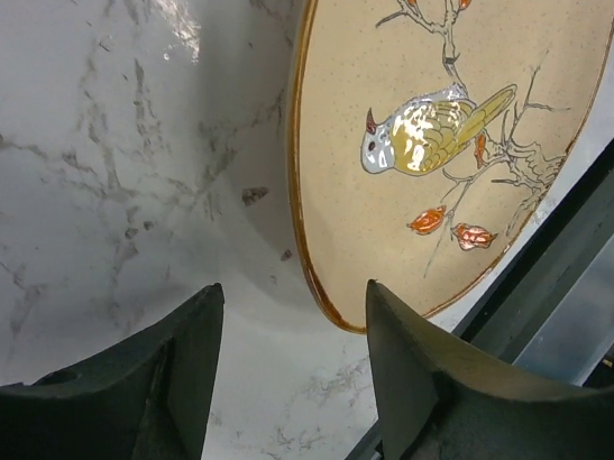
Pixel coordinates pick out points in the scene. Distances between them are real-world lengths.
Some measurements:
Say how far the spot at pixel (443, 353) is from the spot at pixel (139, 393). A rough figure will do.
Approx. 56 mm
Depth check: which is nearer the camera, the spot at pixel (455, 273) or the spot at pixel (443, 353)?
The spot at pixel (443, 353)
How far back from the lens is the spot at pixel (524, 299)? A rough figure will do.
Approx. 381 mm
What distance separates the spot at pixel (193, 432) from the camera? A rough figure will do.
Approx. 105 mm
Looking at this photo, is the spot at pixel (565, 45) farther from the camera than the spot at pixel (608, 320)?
No
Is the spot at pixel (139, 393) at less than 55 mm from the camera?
No
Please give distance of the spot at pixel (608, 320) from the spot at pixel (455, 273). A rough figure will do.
Approx. 582 mm
